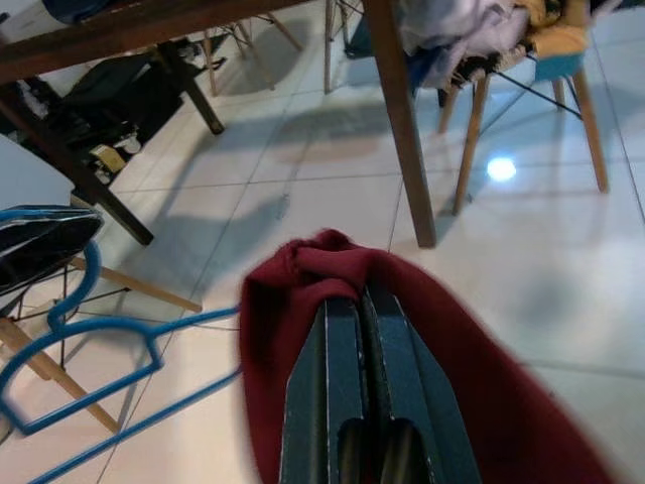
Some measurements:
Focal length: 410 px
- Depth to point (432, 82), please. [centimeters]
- 82.9 cm
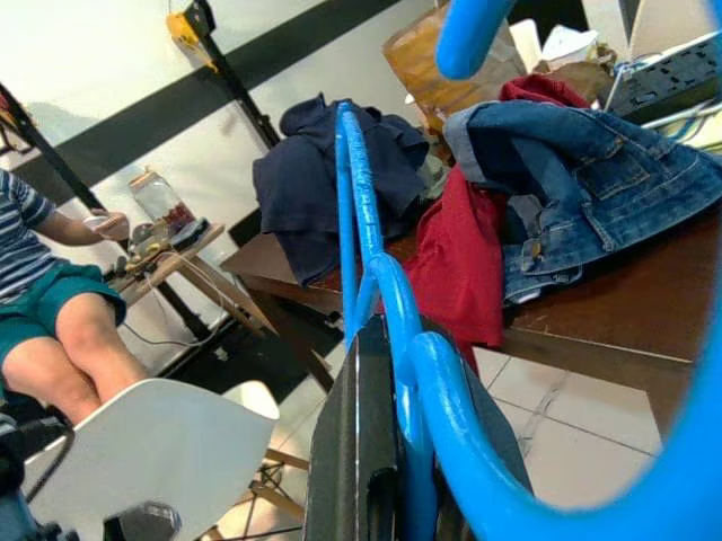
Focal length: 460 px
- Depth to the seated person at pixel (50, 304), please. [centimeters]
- 112.8 cm
